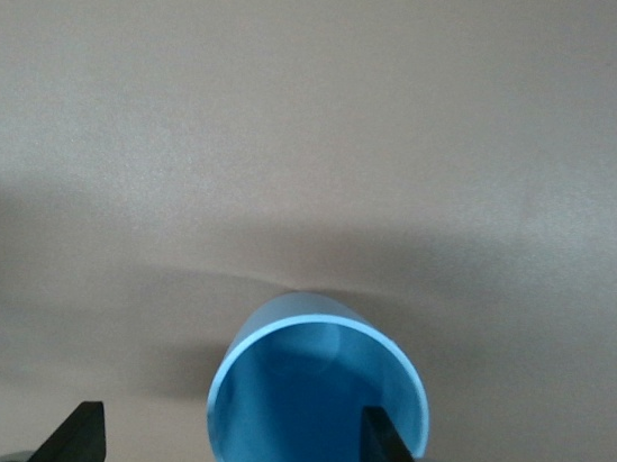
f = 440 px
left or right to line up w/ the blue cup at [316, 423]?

Right

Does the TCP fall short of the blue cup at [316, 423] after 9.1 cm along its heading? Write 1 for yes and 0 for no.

0

